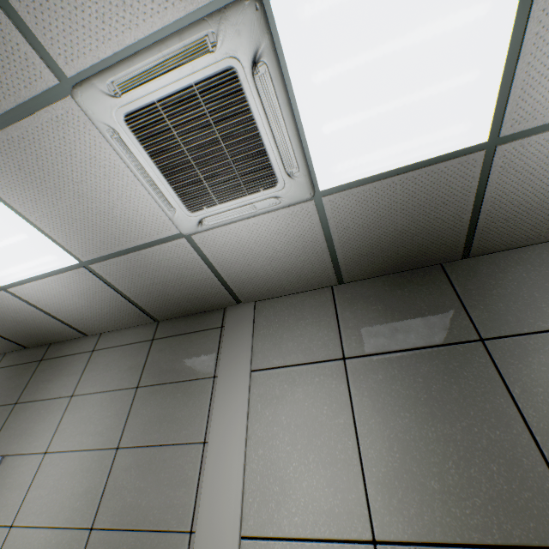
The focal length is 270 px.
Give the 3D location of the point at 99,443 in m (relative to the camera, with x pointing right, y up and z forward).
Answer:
(-1.48, -1.44, 2.33)

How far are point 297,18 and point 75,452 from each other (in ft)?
11.1

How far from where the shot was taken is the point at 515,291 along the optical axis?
1966 millimetres

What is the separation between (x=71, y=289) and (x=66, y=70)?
1.93 meters

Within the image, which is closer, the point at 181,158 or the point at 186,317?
the point at 181,158

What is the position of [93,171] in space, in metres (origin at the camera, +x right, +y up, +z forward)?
(-1.11, 0.63, 1.68)

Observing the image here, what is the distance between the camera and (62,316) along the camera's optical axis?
295 centimetres

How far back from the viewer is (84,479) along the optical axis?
218cm

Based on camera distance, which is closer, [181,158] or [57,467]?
[181,158]

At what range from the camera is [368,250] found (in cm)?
217

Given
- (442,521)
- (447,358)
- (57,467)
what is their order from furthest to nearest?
(57,467) > (447,358) > (442,521)

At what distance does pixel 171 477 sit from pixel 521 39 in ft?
10.4

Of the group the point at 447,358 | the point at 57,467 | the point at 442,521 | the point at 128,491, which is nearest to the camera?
the point at 442,521

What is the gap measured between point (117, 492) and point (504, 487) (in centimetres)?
247

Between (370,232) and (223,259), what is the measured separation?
1166 mm

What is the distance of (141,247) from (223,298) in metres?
0.87

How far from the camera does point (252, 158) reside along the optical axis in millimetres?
1551

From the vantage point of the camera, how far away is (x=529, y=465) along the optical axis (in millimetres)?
1416

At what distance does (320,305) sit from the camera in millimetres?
2451

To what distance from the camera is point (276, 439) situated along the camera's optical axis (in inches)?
74.6

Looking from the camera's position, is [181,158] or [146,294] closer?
[181,158]

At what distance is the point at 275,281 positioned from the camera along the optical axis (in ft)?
8.12

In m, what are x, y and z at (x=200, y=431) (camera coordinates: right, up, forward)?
(-0.57, -1.20, 2.11)
